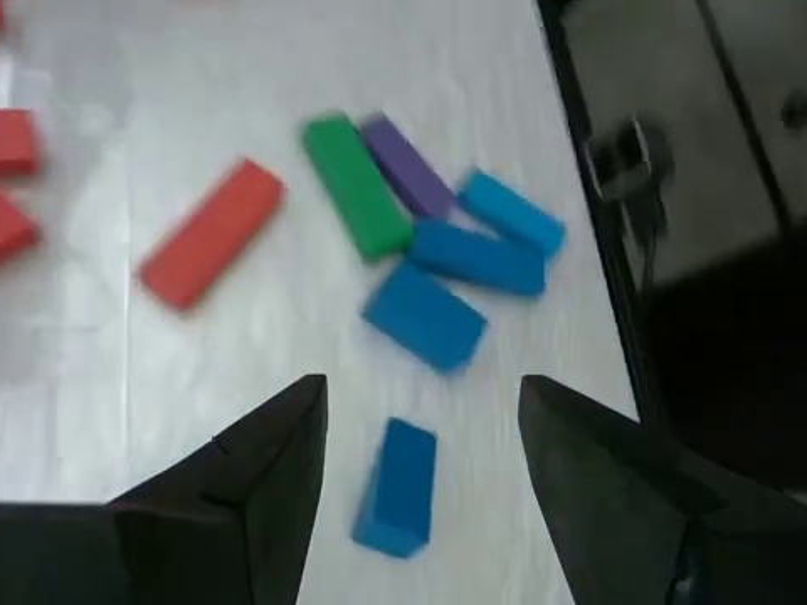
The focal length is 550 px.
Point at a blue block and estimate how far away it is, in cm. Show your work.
Location: (394, 488)
Edge pixels: (384, 553), (424, 430)
Size in pixels = sqrt((424 - 384)^2 + (553 - 430)^2) = 129 px
Actual size ≈ 6.3 cm
Depth = focal length * actual size / size in pixels = 550 * 6.3 / 129 = 26.9 cm
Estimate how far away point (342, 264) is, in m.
0.312
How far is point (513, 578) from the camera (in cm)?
28.3
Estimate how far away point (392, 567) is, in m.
0.266
